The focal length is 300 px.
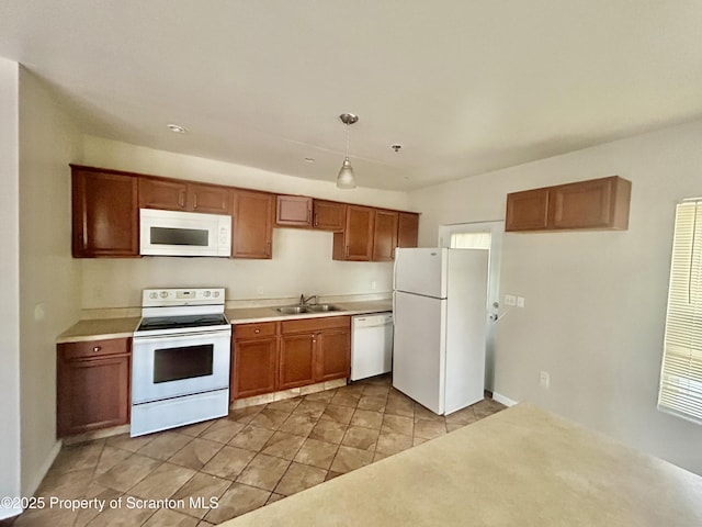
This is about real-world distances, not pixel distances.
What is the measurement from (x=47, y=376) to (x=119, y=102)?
202 cm

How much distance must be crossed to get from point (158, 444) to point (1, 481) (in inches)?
35.6

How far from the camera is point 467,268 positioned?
3.18m

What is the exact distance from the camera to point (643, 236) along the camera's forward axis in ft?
7.72

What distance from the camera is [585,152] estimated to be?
8.95ft

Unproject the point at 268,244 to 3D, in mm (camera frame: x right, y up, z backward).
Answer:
(-941, 218, -3432)

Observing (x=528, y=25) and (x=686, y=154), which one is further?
(x=686, y=154)

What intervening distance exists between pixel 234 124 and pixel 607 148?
313 cm

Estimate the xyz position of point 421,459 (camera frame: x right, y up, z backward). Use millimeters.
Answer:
(233, -644, -994)

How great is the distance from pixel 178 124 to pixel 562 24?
2.62m

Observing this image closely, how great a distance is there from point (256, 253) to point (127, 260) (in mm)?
1228

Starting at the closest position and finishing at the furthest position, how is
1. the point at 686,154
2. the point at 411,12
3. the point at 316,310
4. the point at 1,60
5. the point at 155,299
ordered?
the point at 411,12 < the point at 1,60 < the point at 686,154 < the point at 155,299 < the point at 316,310

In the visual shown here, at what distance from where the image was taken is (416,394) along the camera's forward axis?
3.29m

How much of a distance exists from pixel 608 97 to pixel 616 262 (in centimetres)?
136

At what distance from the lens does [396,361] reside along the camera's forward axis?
360 centimetres

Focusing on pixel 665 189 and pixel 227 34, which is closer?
pixel 227 34

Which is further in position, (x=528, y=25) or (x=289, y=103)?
(x=289, y=103)

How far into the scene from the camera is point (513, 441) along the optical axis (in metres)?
1.12

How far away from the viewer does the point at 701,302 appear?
6.72ft

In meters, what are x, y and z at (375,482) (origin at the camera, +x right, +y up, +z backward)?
(0.07, -0.63, -0.87)

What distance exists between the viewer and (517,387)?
10.6 feet

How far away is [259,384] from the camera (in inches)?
125

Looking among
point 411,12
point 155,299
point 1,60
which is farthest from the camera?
point 155,299
